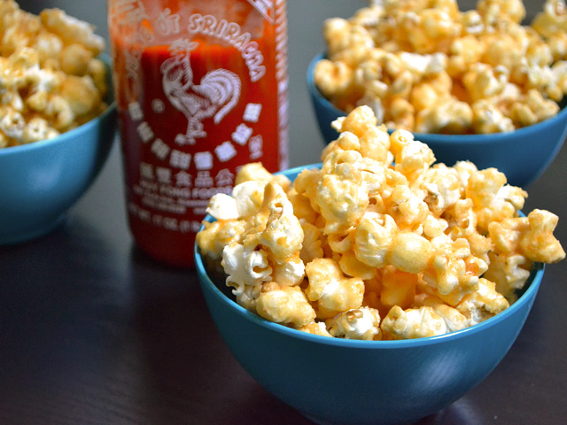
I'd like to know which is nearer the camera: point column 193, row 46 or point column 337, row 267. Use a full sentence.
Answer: Between point column 193, row 46 and point column 337, row 267, the lens is nearest to point column 337, row 267.
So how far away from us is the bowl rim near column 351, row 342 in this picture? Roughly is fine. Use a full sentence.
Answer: The photo places the bowl rim near column 351, row 342 at a depth of 37 cm.
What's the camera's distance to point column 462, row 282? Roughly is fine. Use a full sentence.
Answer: In camera coordinates, point column 462, row 282 has a depth of 39 cm.
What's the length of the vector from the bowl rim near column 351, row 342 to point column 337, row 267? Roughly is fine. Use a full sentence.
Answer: The distance from the bowl rim near column 351, row 342 to point column 337, row 267 is 4 cm.
